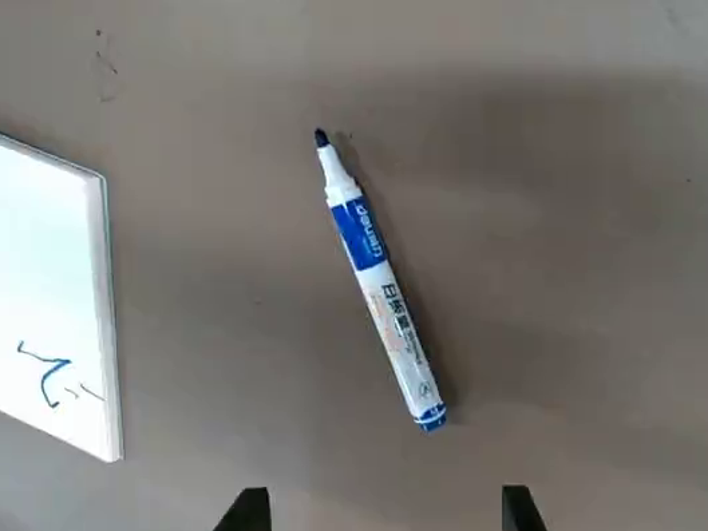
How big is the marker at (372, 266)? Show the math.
Physical size ≈ 13.6 cm
Edge pixels: (319, 129), (435, 428)
Size in pixels = √((435 − 319)² + (428 − 129)²) = 321 px
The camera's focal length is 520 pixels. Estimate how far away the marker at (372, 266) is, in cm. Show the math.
Distance from the camera = focal length × physical size ÷ size in pixels = 520 × 13.6 ÷ 321 = 22.0 cm
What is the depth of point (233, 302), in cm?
26.8
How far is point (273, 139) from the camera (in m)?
0.222
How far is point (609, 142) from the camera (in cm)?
17.3
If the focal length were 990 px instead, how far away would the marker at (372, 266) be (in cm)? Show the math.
Distance from the camera = focal length × physical size ÷ size in pixels = 990 × 13.6 ÷ 321 = 41.9 cm
